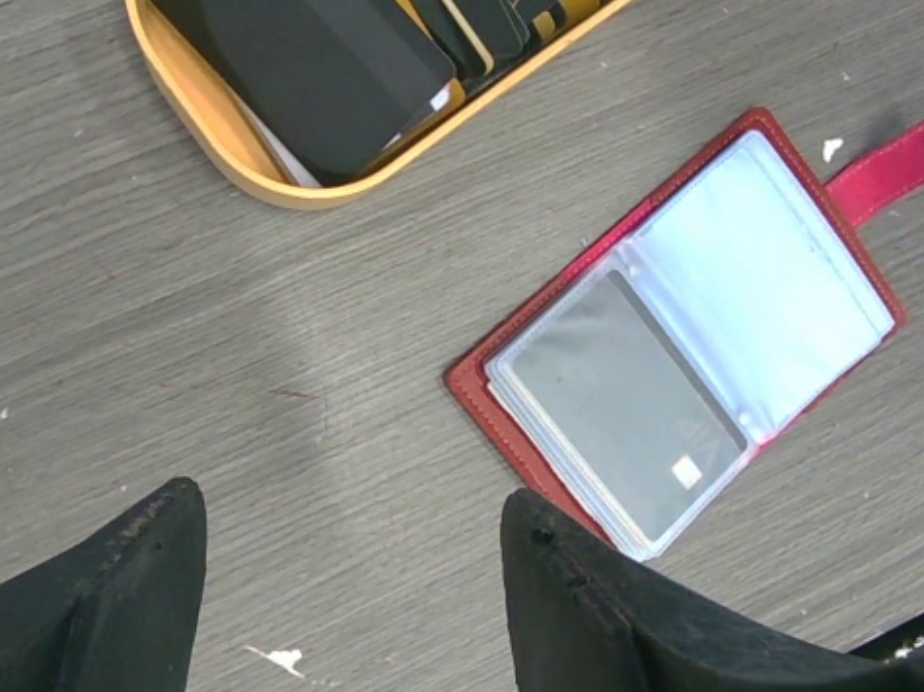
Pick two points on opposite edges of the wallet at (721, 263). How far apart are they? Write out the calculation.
True size ~ 9.9 cm
Endpoints: (657, 193), (832, 384)
Size in pixels = sqrt((832 - 657)**2 + (384 - 193)**2) = 259 px
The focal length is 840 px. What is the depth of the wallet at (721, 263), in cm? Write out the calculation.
Distance = focal length * true size / size in pixels = 840 * 9.9 / 259 = 32.1 cm
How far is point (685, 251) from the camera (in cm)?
30.2
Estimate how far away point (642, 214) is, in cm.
30.5
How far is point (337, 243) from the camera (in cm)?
28.9
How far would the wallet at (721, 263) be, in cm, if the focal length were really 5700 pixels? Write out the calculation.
Distance = focal length * true size / size in pixels = 5700 * 9.9 / 259 = 217.9 cm
